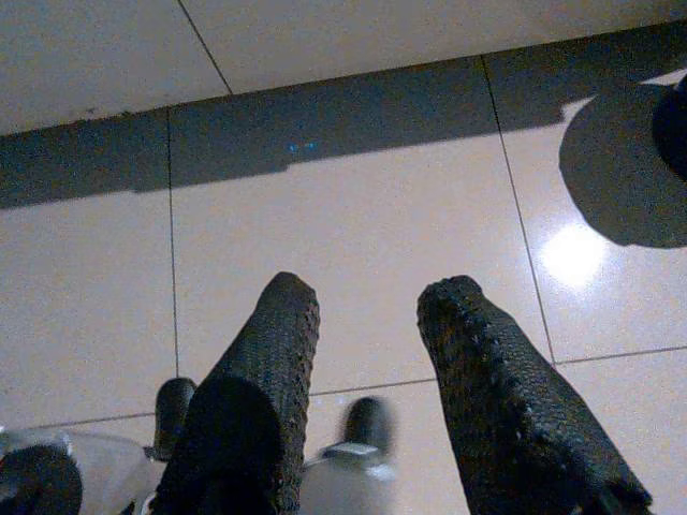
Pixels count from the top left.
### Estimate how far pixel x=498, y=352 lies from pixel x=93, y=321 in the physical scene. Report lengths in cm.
78.1

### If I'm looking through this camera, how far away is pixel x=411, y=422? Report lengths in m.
0.618

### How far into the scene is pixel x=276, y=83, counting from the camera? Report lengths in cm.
67.2

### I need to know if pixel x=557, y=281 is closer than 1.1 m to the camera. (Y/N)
Y

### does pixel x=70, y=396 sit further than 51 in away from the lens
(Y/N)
N

